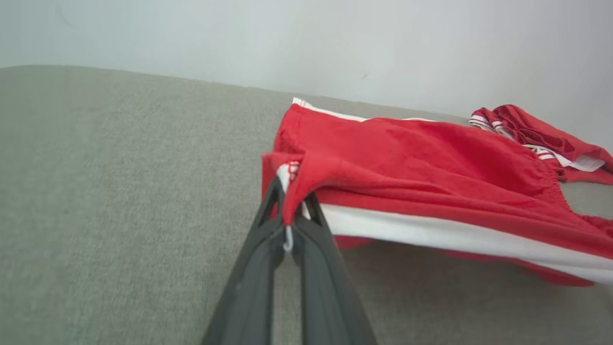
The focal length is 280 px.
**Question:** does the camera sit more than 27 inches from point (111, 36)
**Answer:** No.

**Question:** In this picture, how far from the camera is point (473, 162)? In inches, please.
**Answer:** 11.8 inches.

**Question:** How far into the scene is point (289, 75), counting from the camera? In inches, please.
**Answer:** 20.8 inches.

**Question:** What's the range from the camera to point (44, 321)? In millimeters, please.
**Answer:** 121 millimeters.

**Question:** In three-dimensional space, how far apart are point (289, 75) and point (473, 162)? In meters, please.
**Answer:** 0.354 meters.

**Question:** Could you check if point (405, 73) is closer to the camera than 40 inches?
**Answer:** Yes.

